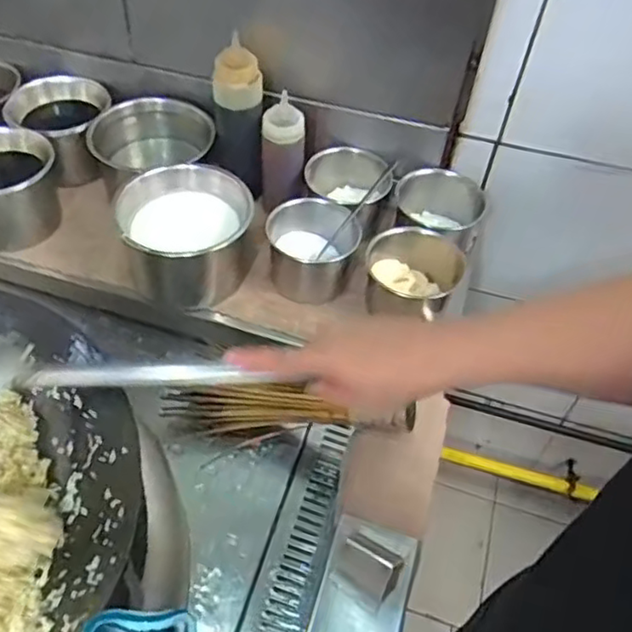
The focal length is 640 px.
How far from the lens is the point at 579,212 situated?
0.983 metres

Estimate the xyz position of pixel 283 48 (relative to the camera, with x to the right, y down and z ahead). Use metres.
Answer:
(-0.044, -0.359, 0.853)

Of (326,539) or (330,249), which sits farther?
(330,249)

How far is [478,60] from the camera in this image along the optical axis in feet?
2.712

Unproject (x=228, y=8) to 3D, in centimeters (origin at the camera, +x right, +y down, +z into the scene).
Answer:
(-14.1, -49.4, 101.8)

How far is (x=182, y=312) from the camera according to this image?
83.1cm

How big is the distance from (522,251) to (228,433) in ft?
1.909

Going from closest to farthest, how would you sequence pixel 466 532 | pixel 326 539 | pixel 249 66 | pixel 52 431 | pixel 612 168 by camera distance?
pixel 52 431, pixel 326 539, pixel 249 66, pixel 612 168, pixel 466 532

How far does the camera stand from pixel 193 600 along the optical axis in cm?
68.0

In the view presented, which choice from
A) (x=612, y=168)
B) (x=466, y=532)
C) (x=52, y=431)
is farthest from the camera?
(x=466, y=532)

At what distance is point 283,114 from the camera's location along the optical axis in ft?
2.751

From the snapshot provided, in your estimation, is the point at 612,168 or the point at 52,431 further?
the point at 612,168

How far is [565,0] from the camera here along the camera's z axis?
29.28 inches

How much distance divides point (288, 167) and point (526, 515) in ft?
3.304

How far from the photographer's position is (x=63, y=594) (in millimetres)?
523

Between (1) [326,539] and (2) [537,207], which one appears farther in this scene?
(2) [537,207]

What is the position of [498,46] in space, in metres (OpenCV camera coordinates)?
(0.229, -0.340, 0.818)

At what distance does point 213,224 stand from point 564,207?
527 mm

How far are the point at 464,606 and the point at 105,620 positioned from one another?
3.592ft

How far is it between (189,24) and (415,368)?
33.90 inches

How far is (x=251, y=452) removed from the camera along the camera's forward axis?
2.573 feet

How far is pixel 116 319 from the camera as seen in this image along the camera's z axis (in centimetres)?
87.3

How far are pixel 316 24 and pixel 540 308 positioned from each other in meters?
0.676
